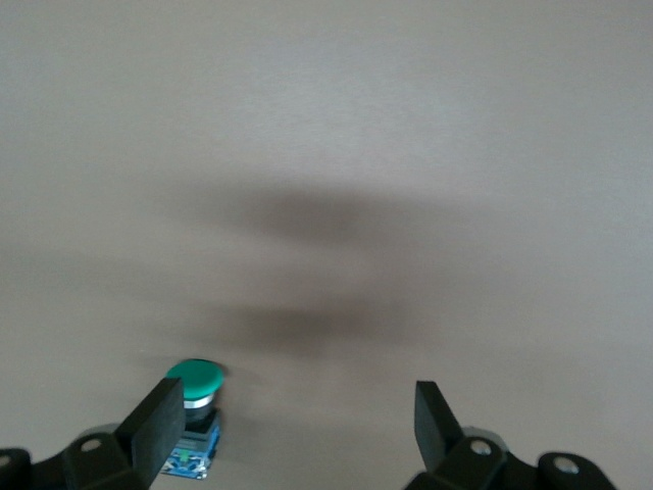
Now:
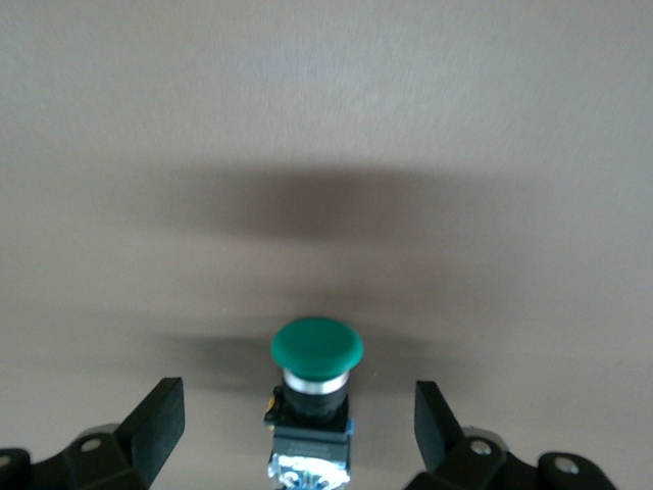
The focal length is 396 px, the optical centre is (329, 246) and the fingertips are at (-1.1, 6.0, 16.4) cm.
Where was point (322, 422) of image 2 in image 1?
[194, 426]
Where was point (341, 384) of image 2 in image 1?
[207, 402]
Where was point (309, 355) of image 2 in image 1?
[190, 384]
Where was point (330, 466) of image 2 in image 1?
[197, 455]
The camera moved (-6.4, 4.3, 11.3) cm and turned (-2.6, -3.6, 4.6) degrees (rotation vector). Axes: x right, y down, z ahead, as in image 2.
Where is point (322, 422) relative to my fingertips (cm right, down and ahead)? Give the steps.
Same point in image 1: (194, 426)
Lens distortion: small
Without the rotation = (194, 426) rotated by (2.6, 3.6, -4.6) degrees = (237, 411)
Shift in x = 237 - 322 = -85 px
Pixels from centre = 237 - 329 = -92 px
Depth = (focal length * move right - pixels from centre * move ahead) / shift = (396 * (-6.4) - (-92) * 11.3) / (-85) = (-2534.4 - (-1039.6)) / (-85) = -1494.8 / (-85) = 17.6 cm
Right of the camera = (x - centre x) * depth / focal length = (322 - 329) * 17.6 / 396 = -0.3 cm
Down from the camera = (y - centre y) * depth / focal length = (422 - 246) * 17.6 / 396 = 7.8 cm
Offset = (right, down, depth) - fingertips = (-0.3, 7.8, 17.6) - (-1.1, 6.0, 16.4) = (0.8, 1.8, 1.2) cm
Would closing now pinch that exact spot? no
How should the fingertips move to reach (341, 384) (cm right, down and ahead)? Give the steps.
Same point in image 1: (207, 402)
Lens distortion: small
Without the rotation = (207, 402) rotated by (2.6, 3.6, -4.6) degrees = (247, 387)
Shift in x = 247 - 341 = -94 px
Pixels from centre = 247 - 329 = -82 px
Depth = (focal length * move right - pixels from centre * move ahead) / shift = (396 * (-6.4) - (-82) * 11.3) / (-94) = (-2534.4 - (-926.6)) / (-94) = -1607.8 / (-94) = 17.1 cm
Right of the camera = (x - centre x) * depth / focal length = (341 - 329) * 17.1 / 396 = 0.5 cm
Down from the camera = (y - centre y) * depth / focal length = (384 - 246) * 17.1 / 396 = 6.0 cm
Offset = (right, down, depth) - fingertips = (0.5, 6.0, 17.1) - (-1.1, 6.0, 16.4) = (1.6, 0.0, 0.7) cm
Would closing now pinch that exact spot? maybe
